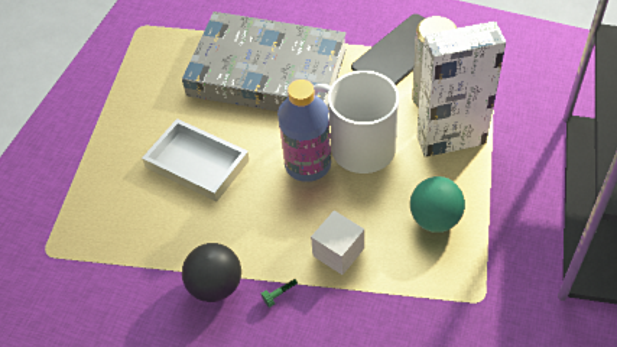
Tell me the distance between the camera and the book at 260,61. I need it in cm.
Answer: around 112.5 cm
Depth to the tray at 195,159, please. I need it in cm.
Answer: around 107.2 cm
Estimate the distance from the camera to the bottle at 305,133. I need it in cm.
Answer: around 96.5 cm
